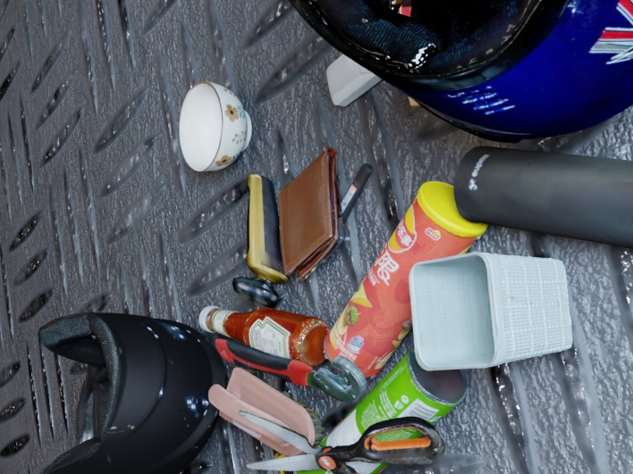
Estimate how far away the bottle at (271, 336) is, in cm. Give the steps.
Opposite edges: (200, 311), (324, 346)
Physical size across the line of sight ≈ 15.4 cm
Size in pixels = sqrt((324 - 200)^2 + (346 - 311)^2) = 129 px
Focal length ≈ 820 px
Depth = focal length * physical size / size in pixels = 820 * 15.4 / 129 = 97.9 cm
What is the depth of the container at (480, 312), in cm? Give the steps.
Opposite edges: (411, 313), (570, 313)
Physical size across the line of sight ≈ 13.3 cm
Size in pixels = 570 - 411 = 159 px
Depth = focal length * physical size / size in pixels = 820 * 13.3 / 159 = 68.6 cm
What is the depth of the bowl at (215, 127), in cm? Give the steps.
Opposite edges: (213, 82), (213, 171)
Physical size across the line of sight ≈ 11.5 cm
Size in pixels = 171 - 82 = 89 px
Depth = focal length * physical size / size in pixels = 820 * 11.5 / 89 = 106.0 cm
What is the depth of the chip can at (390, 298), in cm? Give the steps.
Opposite edges: (453, 188), (327, 358)
Physical size across the line of sight ≈ 20.7 cm
Size in pixels = sqrt((453 - 327)^2 + (358 - 188)^2) = 212 px
Depth = focal length * physical size / size in pixels = 820 * 20.7 / 212 = 80.1 cm
